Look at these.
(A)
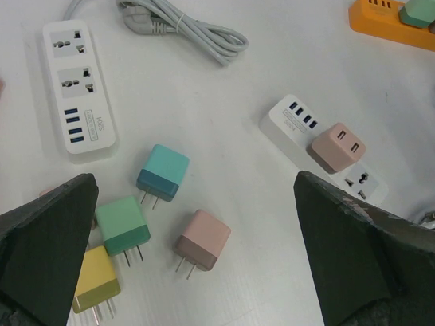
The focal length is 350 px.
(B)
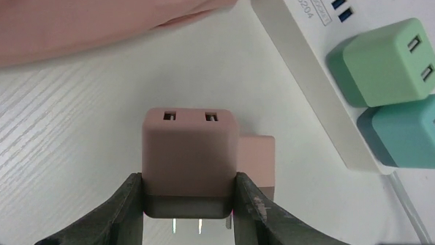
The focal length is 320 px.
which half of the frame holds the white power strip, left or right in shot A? Left
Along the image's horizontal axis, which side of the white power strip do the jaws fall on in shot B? Left
